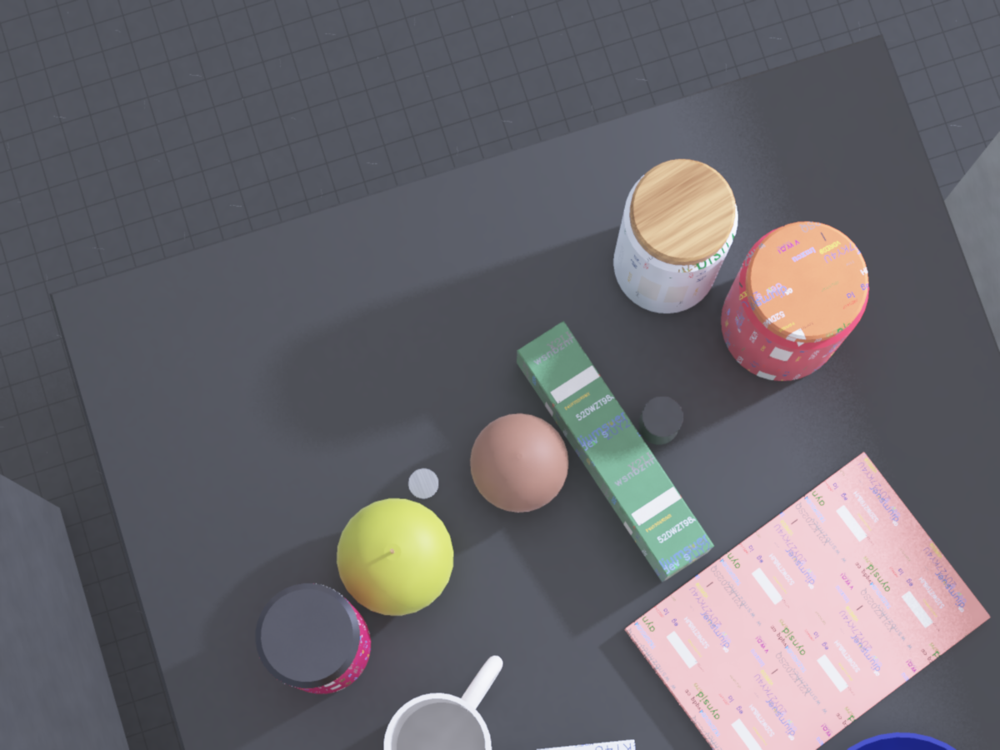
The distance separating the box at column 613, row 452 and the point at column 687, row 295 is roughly 0.1 m.
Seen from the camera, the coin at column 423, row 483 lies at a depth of 1.5 m.
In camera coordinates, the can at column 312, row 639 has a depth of 1.3 m.
